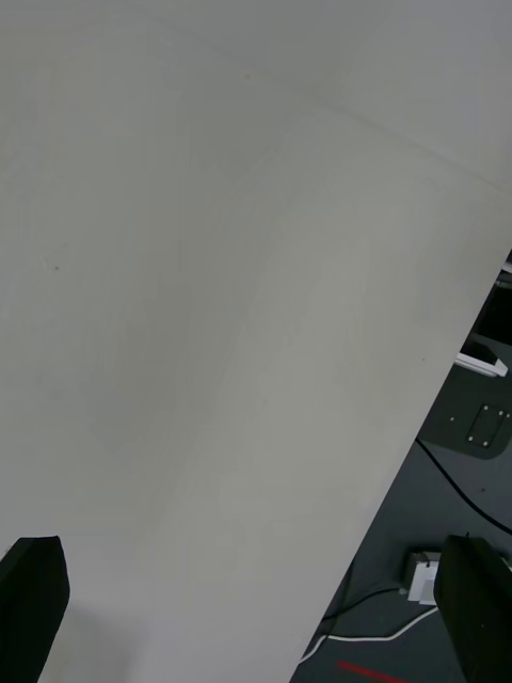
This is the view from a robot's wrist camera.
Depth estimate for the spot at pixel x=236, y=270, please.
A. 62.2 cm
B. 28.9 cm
B
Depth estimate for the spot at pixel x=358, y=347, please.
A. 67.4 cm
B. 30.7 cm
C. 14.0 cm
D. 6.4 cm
B
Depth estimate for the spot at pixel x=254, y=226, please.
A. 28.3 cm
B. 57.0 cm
A
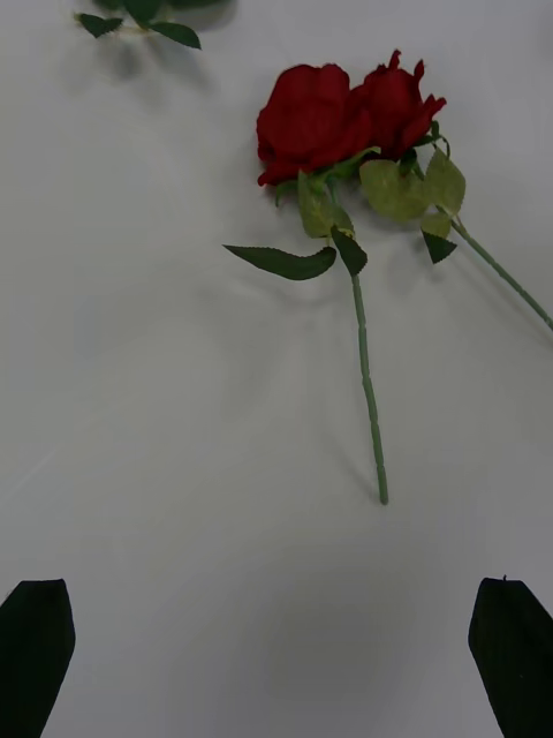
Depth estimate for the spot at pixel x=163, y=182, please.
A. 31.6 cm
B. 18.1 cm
A
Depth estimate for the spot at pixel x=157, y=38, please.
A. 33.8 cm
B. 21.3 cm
A
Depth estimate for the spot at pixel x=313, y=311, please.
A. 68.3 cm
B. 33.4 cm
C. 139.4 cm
B
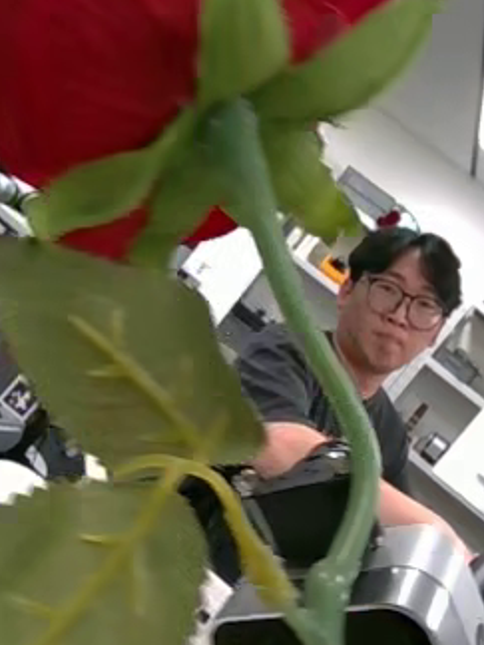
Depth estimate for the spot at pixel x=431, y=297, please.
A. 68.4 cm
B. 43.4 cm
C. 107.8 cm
C
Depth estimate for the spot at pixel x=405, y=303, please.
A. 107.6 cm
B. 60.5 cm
A
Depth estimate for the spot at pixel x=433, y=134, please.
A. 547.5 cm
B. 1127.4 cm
A
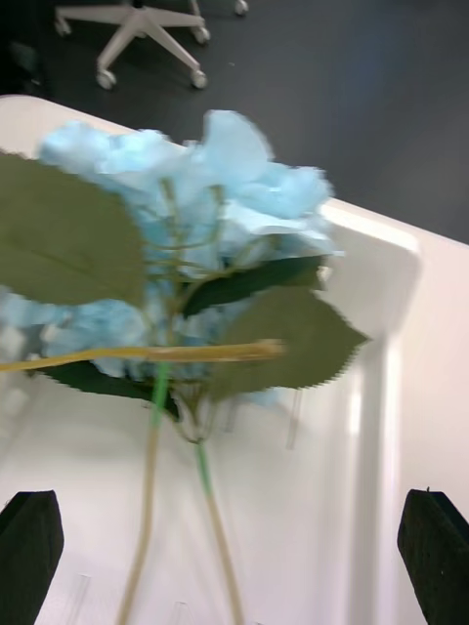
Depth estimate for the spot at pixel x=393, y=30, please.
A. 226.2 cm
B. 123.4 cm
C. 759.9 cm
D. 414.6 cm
A
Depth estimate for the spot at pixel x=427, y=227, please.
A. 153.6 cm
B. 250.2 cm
A
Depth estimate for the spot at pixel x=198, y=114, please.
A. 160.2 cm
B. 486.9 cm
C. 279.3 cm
A
